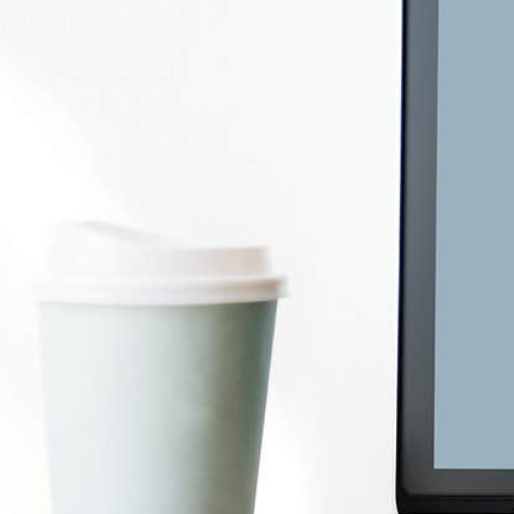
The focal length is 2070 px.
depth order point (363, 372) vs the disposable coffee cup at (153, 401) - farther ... point (363, 372)
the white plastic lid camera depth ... 61.6 cm
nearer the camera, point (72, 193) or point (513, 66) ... point (513, 66)
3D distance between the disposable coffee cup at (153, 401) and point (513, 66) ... 15.6 cm
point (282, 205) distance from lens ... 76.1 cm
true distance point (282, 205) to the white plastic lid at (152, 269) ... 15.0 cm
